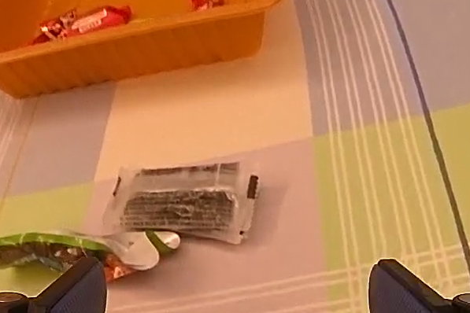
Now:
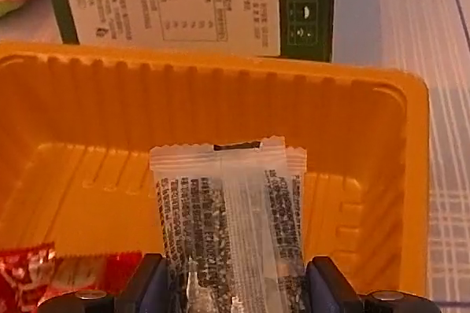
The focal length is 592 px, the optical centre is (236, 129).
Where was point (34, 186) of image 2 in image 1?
[55, 12]
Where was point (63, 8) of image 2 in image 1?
out of view
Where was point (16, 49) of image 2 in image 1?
out of view
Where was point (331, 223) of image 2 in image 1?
out of view
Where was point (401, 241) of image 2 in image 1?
out of view
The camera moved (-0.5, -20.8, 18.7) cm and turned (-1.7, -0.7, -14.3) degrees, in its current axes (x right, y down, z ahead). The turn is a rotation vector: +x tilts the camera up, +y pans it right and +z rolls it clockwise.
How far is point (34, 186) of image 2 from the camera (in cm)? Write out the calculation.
Same point in image 1: (55, 12)
Lens distortion: too large to triangulate
Depth ≈ 36.3 cm
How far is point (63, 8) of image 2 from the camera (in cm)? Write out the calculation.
Same point in image 1: out of view, so can't triangulate
Depth ≈ 41.4 cm
